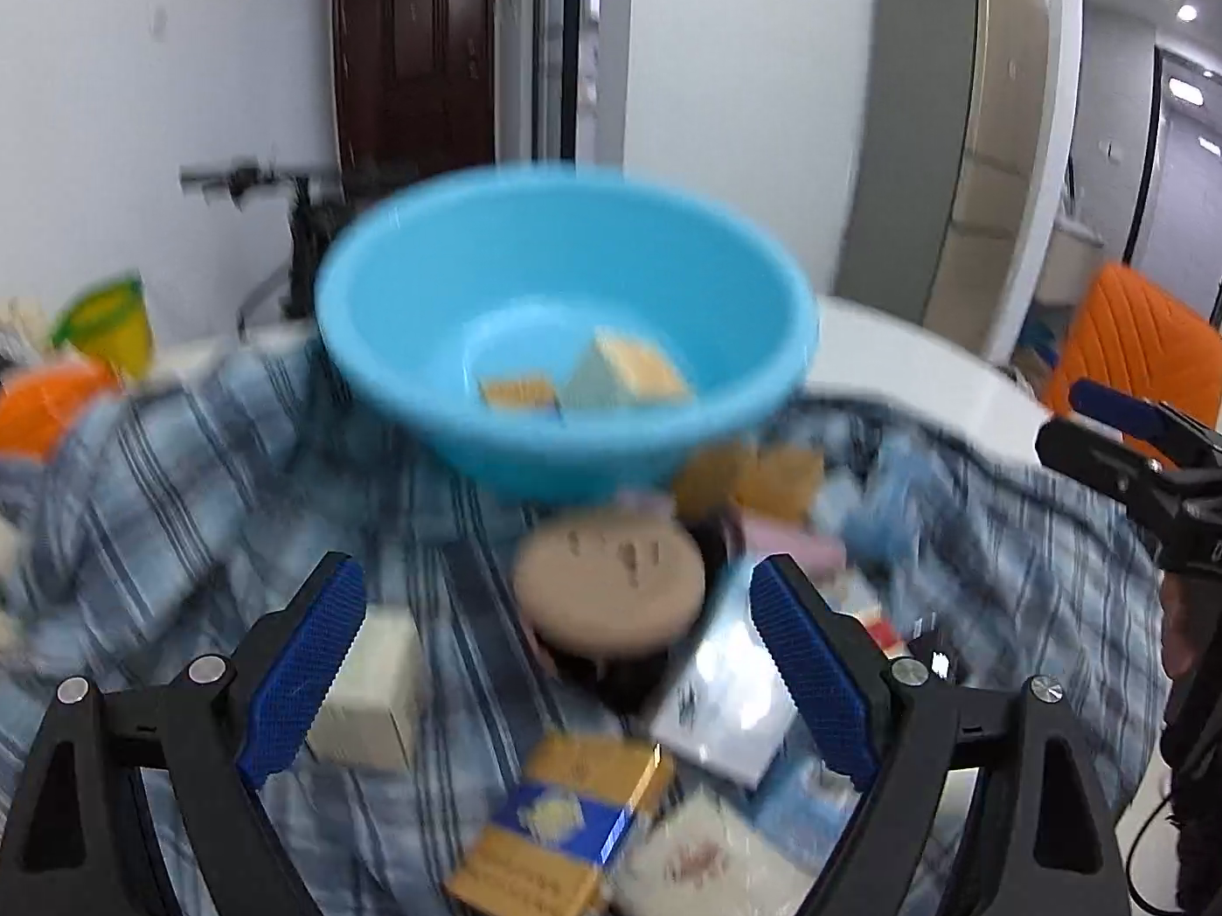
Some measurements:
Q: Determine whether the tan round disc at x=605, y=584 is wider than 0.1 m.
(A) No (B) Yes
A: (A)
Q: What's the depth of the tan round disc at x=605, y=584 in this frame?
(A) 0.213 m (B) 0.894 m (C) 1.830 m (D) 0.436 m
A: (A)
